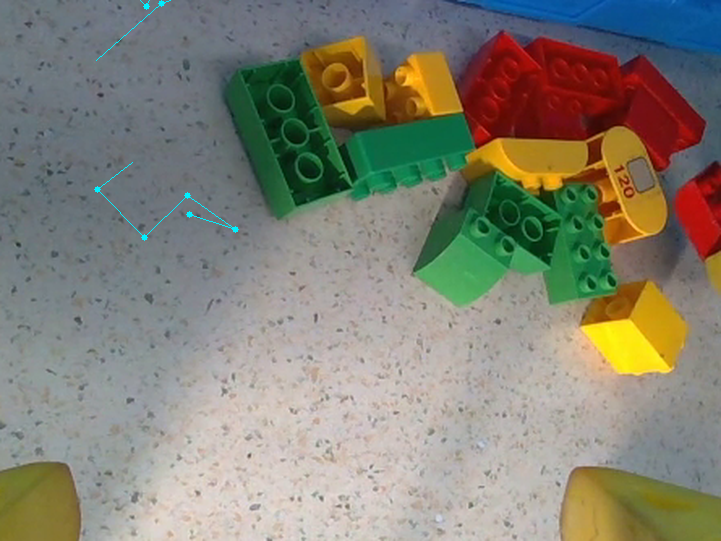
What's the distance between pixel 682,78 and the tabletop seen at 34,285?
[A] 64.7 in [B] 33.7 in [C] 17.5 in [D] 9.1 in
C
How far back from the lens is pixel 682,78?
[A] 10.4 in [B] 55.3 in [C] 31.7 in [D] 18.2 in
D
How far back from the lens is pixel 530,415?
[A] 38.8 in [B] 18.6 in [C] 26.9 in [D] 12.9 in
D
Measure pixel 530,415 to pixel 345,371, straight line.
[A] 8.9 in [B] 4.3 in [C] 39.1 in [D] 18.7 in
B
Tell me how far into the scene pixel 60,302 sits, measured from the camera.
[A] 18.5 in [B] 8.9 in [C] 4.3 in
B
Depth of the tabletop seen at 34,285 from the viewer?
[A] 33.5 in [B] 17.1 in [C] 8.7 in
C
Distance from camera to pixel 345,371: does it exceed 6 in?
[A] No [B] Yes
B
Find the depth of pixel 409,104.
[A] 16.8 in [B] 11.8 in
B
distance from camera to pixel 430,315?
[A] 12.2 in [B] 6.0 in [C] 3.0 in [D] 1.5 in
A
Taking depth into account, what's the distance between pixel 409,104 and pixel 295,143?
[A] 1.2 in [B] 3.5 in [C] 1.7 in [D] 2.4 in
D
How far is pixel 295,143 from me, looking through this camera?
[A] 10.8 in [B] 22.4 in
A
